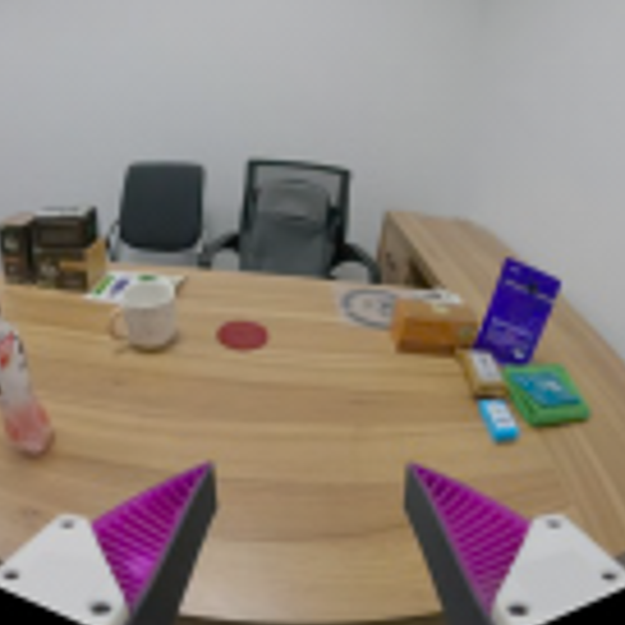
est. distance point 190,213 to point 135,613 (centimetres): 171
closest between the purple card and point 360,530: point 360,530
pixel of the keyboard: Not in this picture.
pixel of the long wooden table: 282,452
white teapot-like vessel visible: Yes.
